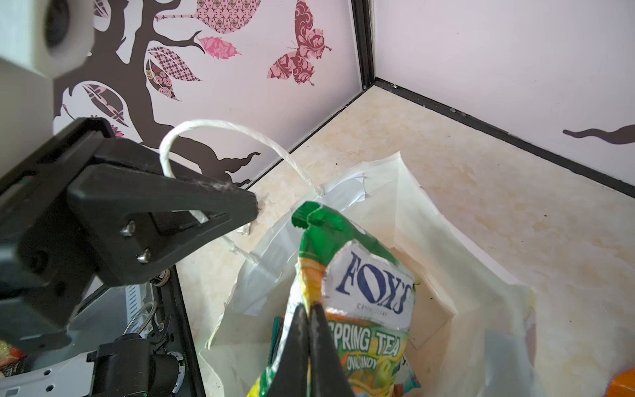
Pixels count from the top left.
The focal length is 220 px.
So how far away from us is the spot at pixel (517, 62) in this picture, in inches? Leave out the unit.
15.2
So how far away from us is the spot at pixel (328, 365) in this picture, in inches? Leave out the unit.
2.5
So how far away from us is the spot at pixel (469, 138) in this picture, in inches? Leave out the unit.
18.3
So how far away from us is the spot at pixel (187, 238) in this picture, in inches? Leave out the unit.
5.3
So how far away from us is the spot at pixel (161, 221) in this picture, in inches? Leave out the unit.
5.4
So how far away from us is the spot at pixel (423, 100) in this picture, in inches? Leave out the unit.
22.3
